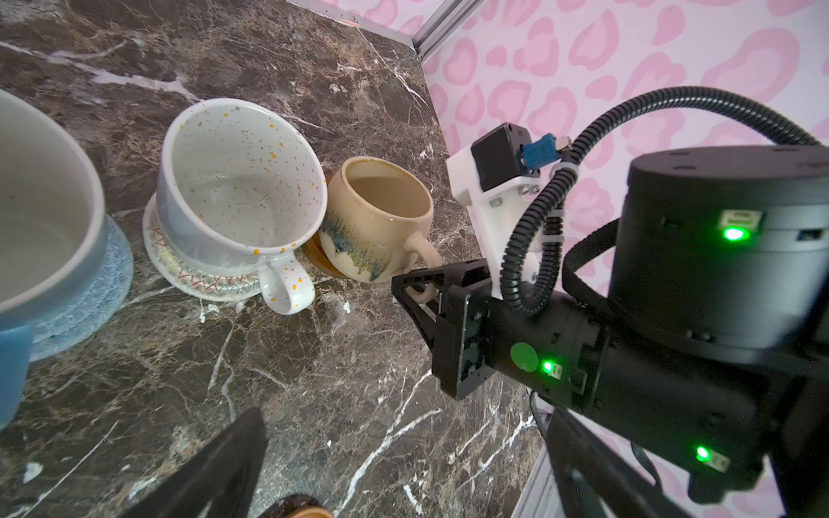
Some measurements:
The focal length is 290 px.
Input: vertical offset, wrist-cam image, gripper line to the speckled white cup near [243, 193]
In inches, please. Roughly is fine. Spell it out.
Output: up by one inch
Input: is the speckled white cup near [243, 193] left of the jaws
Output: yes
Input: Find the offset of the beige mug near [375, 227] from the fingertip point, expressed in the gripper frame. In inches, please. Roughly is fine. Spell it out.
Output: left by one inch / up by zero inches / forward by six inches
Input: At what distance from the camera does the speckled white cup near [243, 193] appear, in inches? Roughly is fine. Spell it out.
Output: ten inches
